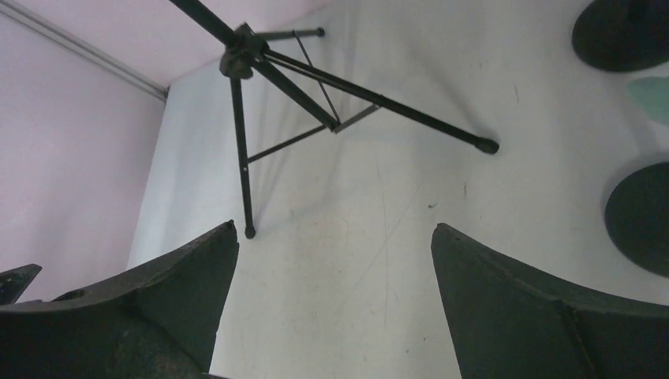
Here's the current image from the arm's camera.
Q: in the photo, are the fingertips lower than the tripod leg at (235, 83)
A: Yes.
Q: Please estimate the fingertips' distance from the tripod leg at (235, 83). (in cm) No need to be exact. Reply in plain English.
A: The distance separating the tripod leg at (235, 83) from the fingertips is 29 cm.
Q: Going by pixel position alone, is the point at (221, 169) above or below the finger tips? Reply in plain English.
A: In the picture, the point at (221, 169) is above the finger tips.
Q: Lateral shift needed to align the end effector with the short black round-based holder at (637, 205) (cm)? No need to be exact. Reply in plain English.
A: Taken left-right from the claw, the short black round-based holder at (637, 205) is located 29 cm right.
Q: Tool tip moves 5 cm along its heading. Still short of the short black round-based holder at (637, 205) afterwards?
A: yes
